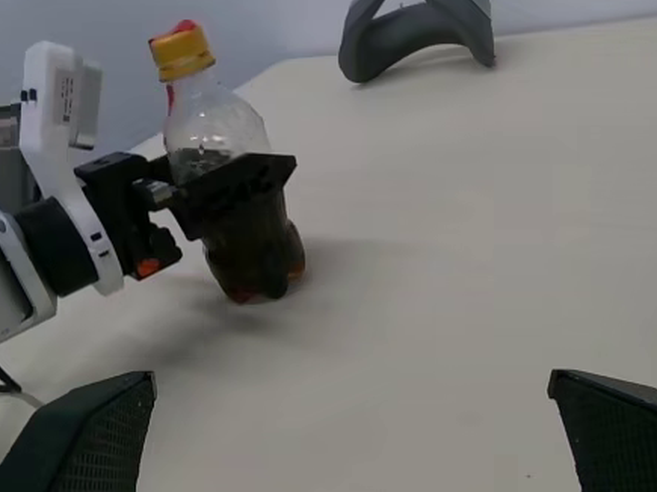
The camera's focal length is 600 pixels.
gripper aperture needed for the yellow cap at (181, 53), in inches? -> 1.1 in.
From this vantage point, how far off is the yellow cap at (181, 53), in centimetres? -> 30.4 cm.
